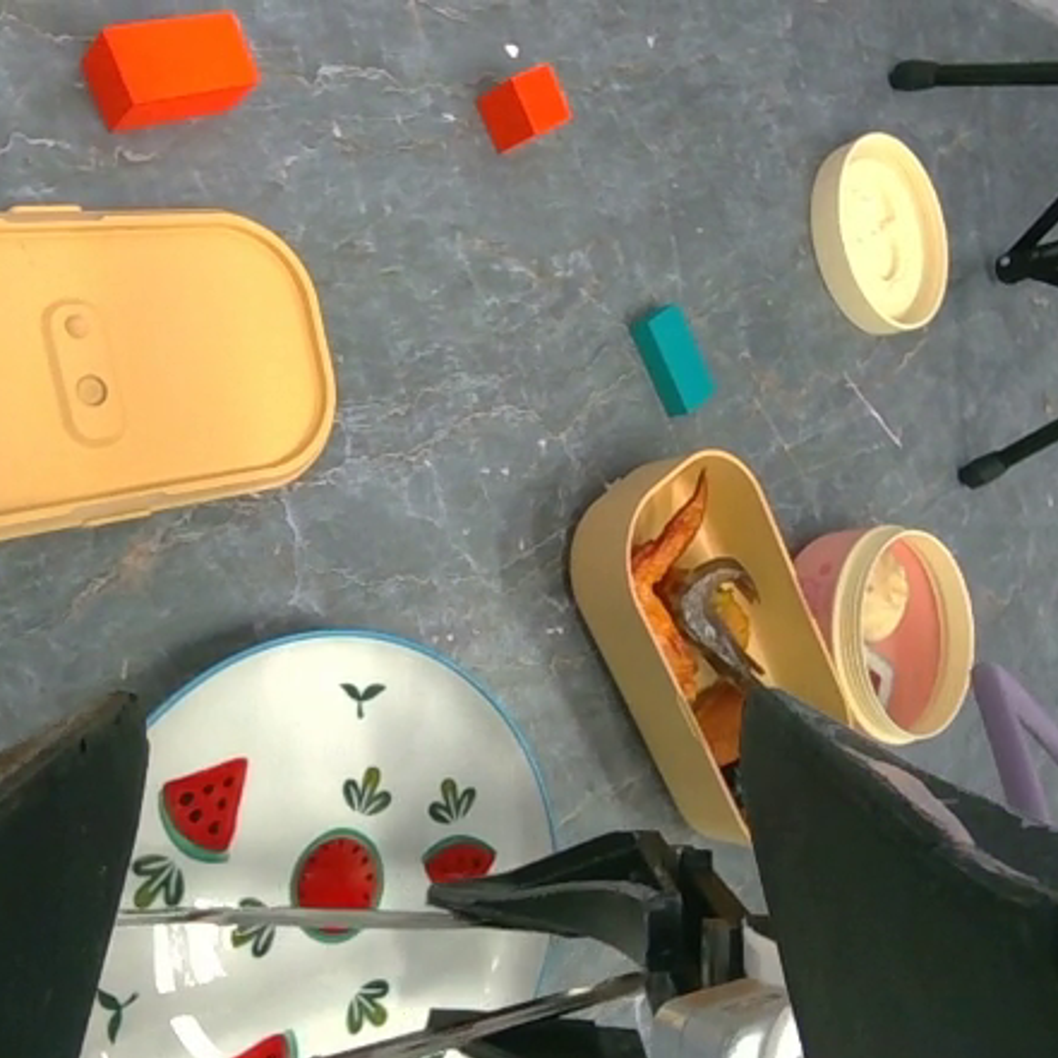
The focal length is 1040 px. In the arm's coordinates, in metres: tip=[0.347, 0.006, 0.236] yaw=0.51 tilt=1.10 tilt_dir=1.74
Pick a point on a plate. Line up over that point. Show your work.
Plate: at (346, 773)
Where the gripper would land: (54, 701)
Offset right in the picture ≈ 0.106 m
Offset up in the picture ≈ -0.028 m
Picture right, in the arm's axes = (cos(yaw), sin(yaw)) = (cos(0.51), sin(0.51)) = (0.873, 0.488)
Picture up, in the arm's axes = (-sin(yaw), cos(yaw)) = (-0.488, 0.873)
Move = offset right × picture right + offset up × picture up = 0.106 × (0.873, 0.488) + (-0.028) × (-0.488, 0.873) = (0.106, 0.027) m
Target = tip + move = (0.347, 0.006) + (0.106, 0.027) = (0.453, 0.033) m
Distance to move = √(0.106² + 0.027²) = 0.109 m
Lined up already (within 0.02 m)? 0.109 ≥ 0.02, so no
